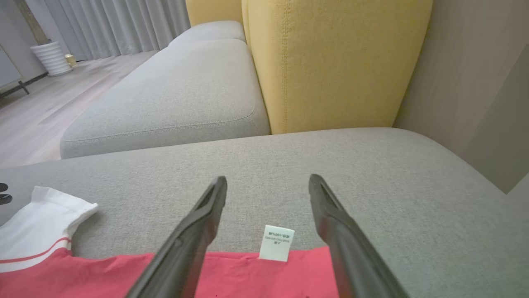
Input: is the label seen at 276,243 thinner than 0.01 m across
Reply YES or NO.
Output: NO
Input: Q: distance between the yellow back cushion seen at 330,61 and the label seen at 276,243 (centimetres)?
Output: about 35 cm
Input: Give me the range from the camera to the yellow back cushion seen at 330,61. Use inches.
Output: about 15 in
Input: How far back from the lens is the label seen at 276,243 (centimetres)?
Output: about 18 cm
